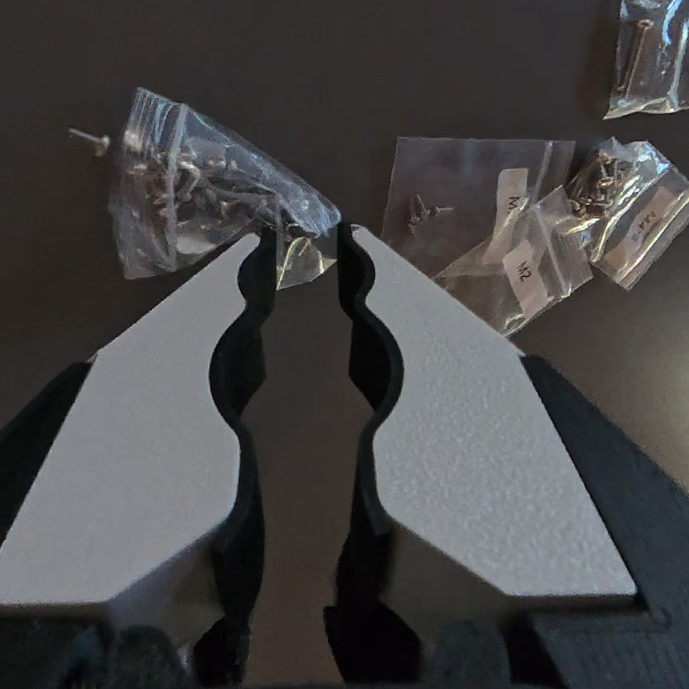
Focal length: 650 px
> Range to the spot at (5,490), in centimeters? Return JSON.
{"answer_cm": 7.5}
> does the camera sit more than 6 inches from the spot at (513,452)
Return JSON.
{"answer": false}
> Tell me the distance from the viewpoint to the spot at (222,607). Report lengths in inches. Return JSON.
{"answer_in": 3.1}
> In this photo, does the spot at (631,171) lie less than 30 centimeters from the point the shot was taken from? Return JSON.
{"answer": true}
